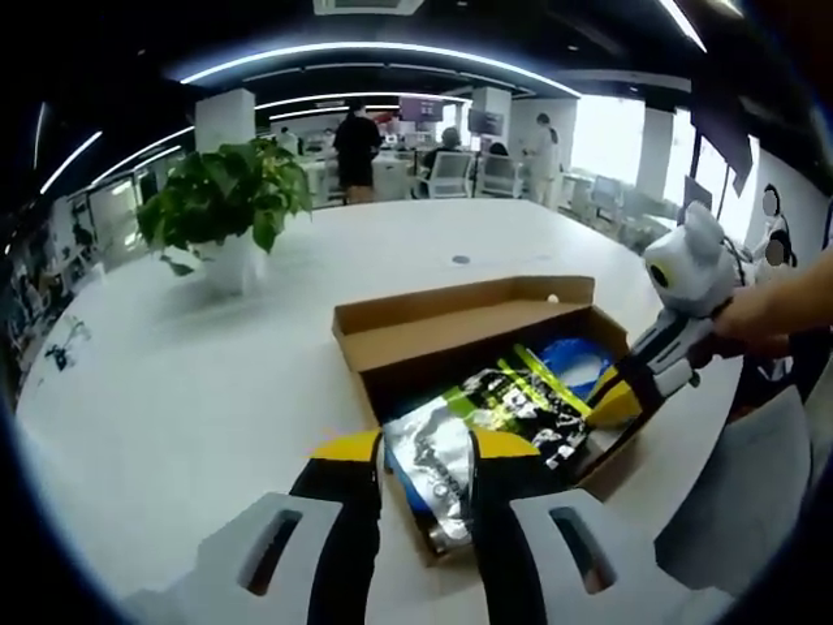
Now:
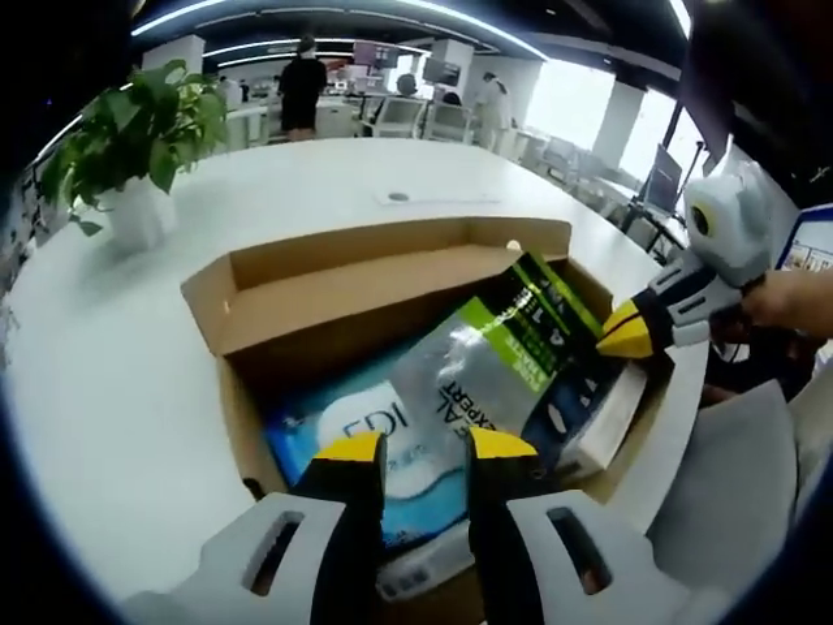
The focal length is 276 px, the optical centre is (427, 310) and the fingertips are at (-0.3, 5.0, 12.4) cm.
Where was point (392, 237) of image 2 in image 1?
[459, 296]
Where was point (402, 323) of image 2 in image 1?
[466, 359]
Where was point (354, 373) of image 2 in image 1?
[427, 396]
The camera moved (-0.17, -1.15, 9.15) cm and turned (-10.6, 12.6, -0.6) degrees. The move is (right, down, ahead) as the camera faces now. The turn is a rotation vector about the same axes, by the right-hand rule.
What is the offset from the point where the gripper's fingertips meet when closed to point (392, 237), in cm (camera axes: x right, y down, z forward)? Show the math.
Same point in image 1: (459, 296)
Lens distortion: small
Corrected for the turn = (459, 296) rotated by (10.6, -12.6, 0.6) degrees = (398, 244)
Parallax in y = 244 - 237 = 7 px, too small to triangulate
Depth by eye ≈ 30.3 cm
Right of the camera ≈ -3.9 cm
Down from the camera ≈ -8.3 cm
From the fingertips = (right, down, depth) - fingertips = (-3.9, -8.3, 30.3) - (-0.3, 5.0, 12.4) = (-3.6, -13.3, 17.9) cm
Would closing now pinch that exact spot? no
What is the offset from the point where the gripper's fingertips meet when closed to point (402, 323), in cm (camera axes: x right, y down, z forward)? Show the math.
Same point in image 1: (466, 359)
Lens distortion: too large to triangulate
Depth by eye ≈ 16.8 cm
Right of the camera = (x - centre x) · depth / focal length = (402 - 427) · 16.8 / 276 = -1.5 cm
Down from the camera = (y - centre y) · depth / focal length = (323 - 310) · 16.8 / 276 = 0.8 cm
From the fingertips = (right, down, depth) - fingertips = (-1.5, 0.8, 16.8) - (-0.3, 5.0, 12.4) = (-1.2, -4.2, 4.4) cm
Would closing now pinch that exact spot? no
